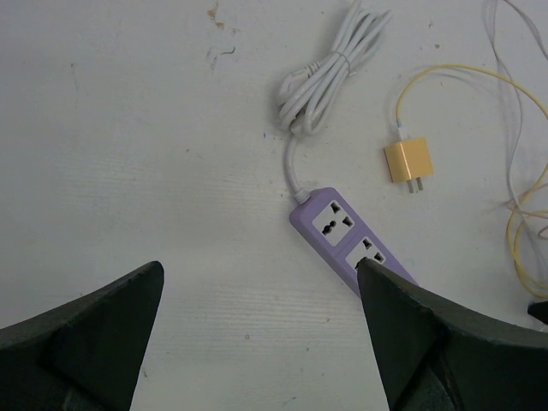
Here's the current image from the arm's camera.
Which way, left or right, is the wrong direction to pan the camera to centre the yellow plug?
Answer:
Left.
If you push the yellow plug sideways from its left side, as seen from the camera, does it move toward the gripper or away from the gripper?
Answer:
Away from the gripper.
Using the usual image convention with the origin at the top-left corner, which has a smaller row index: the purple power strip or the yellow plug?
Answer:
The yellow plug.
